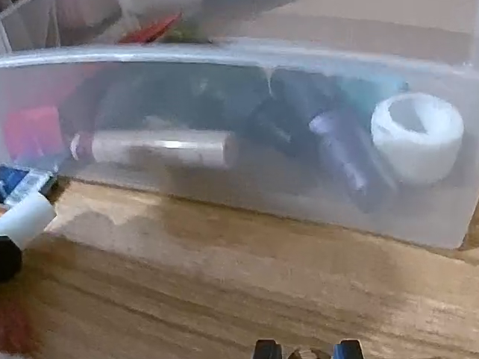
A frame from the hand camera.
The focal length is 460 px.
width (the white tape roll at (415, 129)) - 3 cm
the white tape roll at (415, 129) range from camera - 13 cm
